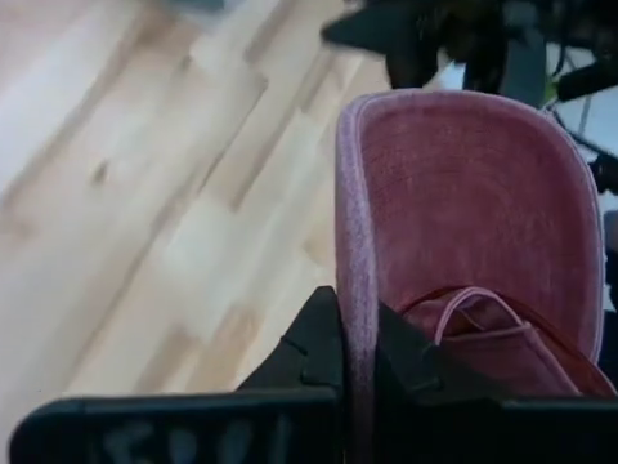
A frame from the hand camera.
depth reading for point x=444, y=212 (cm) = 15.4
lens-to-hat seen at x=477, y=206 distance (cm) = 15.4
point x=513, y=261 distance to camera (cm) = 15.6
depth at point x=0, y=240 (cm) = 33.7
